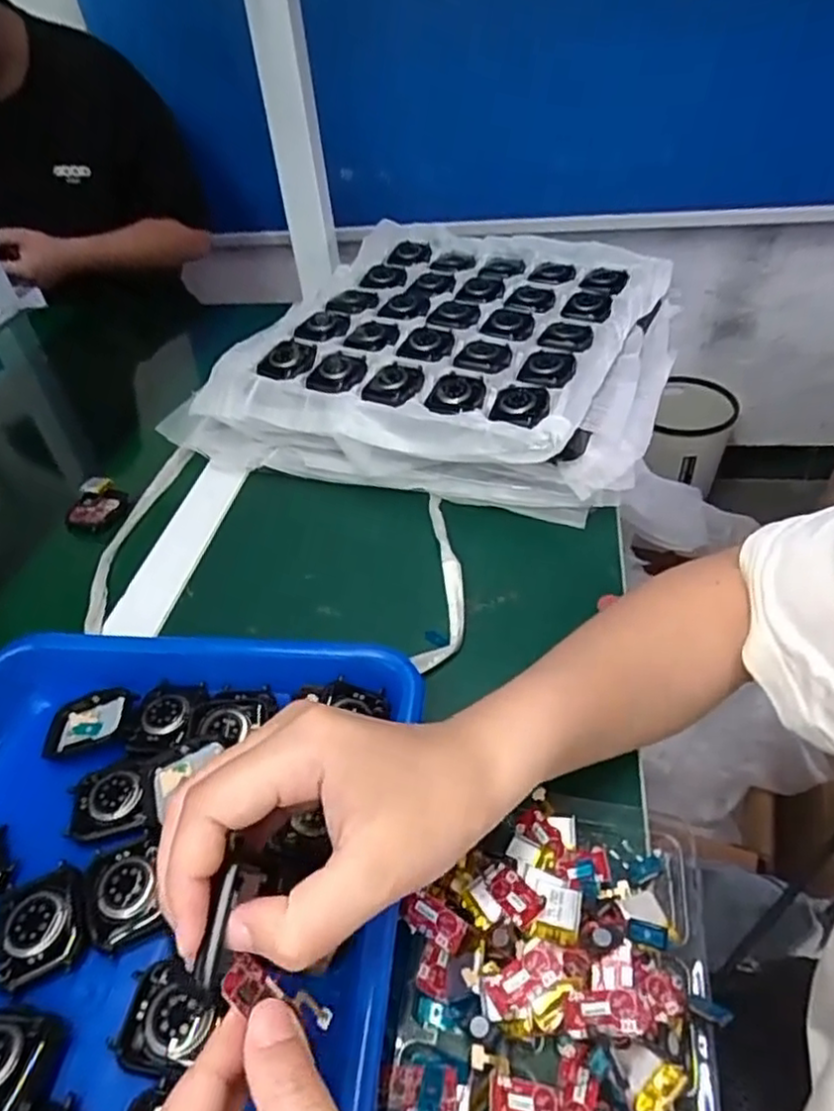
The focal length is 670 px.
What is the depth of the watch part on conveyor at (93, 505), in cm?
51.3
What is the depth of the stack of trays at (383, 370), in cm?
55.6
